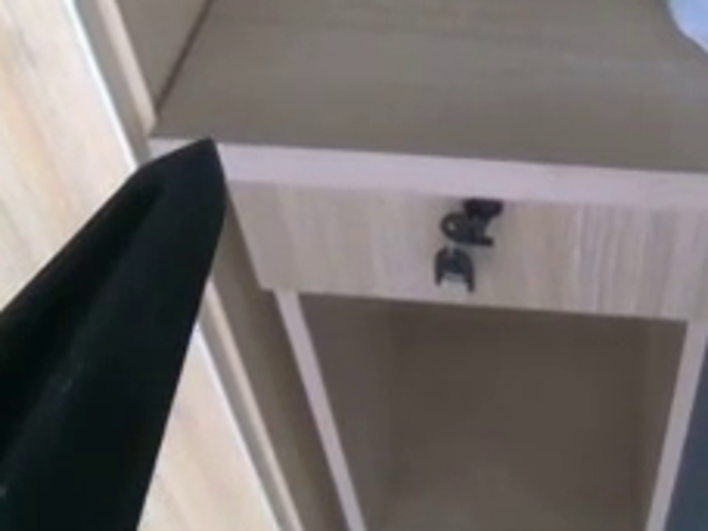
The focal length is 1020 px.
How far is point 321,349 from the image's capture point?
770mm

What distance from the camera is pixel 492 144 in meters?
0.536

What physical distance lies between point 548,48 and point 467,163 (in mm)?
101

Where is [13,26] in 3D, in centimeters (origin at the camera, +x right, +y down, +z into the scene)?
(-16.2, -11.7, 52.7)

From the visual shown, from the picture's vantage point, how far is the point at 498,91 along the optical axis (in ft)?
1.842

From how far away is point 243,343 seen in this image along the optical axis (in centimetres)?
75.1

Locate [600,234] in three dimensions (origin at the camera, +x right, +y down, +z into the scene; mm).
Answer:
(141, -17, 574)

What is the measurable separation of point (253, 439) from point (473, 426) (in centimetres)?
32.4

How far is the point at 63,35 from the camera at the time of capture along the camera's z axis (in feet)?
1.720

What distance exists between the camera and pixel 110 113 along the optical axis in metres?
0.559

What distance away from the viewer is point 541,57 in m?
0.574

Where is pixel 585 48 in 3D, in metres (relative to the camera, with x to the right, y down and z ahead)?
(0.133, -0.125, 0.576)

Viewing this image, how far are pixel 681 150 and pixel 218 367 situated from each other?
0.369 m

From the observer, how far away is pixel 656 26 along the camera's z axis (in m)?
0.581

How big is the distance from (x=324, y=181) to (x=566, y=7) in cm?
18.3

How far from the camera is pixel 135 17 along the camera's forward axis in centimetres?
54.5
